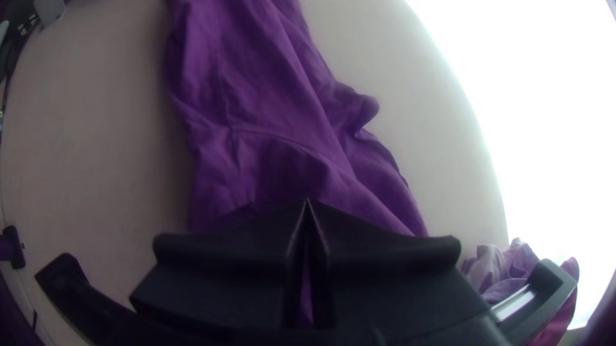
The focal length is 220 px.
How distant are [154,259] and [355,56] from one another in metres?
0.288

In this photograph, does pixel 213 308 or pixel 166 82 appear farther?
pixel 166 82

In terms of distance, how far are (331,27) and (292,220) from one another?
25.2 cm

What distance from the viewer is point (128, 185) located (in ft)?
0.405

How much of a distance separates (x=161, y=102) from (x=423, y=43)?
0.414 metres

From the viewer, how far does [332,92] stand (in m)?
0.171

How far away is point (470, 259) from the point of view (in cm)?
22.6

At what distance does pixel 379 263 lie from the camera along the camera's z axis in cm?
3.6

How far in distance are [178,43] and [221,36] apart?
36 mm

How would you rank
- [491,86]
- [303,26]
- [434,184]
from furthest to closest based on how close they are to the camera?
[491,86]
[434,184]
[303,26]

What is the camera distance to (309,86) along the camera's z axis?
0.502 ft

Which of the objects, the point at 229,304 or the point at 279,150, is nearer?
the point at 229,304

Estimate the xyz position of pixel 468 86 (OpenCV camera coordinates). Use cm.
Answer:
(34.2, -13.1, 37.0)

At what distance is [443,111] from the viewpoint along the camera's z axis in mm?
290

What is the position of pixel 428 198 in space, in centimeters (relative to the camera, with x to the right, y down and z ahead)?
(14.0, 6.1, 22.7)

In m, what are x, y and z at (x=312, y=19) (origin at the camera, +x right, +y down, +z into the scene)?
(0.004, -0.158, 0.242)

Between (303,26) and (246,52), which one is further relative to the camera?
(303,26)

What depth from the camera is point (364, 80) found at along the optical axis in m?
0.239

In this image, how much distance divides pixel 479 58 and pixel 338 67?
0.448 metres

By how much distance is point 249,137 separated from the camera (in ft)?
0.439

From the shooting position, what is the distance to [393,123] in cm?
23.7

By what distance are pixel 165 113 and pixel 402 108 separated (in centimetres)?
25.1

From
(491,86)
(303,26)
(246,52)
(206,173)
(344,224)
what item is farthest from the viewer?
(491,86)
